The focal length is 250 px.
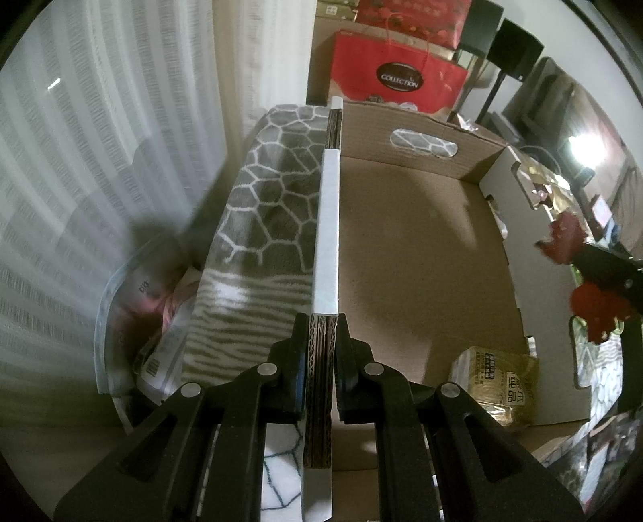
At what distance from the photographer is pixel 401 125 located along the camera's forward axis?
9.18 inches

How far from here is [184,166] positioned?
0.308 m

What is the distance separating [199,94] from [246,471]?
35.5 cm

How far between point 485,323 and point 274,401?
209mm

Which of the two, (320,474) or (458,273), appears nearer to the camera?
(320,474)

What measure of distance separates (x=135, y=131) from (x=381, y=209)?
0.302 metres

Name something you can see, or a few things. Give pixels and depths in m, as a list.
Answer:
- gold packet [496,385]: 0.127 m

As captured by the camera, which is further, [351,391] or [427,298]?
[427,298]

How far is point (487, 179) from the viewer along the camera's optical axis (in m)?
0.260

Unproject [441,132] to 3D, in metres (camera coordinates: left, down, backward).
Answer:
(-0.140, -0.151, -0.231)

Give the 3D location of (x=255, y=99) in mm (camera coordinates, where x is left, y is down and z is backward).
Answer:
(88, -228, -281)

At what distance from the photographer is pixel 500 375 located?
131 millimetres

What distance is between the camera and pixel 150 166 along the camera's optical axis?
25.7cm

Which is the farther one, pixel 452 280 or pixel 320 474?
pixel 452 280

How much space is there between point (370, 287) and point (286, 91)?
0.280 m

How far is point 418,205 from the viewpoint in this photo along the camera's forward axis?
24.9 centimetres

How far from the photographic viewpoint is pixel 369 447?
0.136 m

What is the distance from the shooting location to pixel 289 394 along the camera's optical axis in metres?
0.070
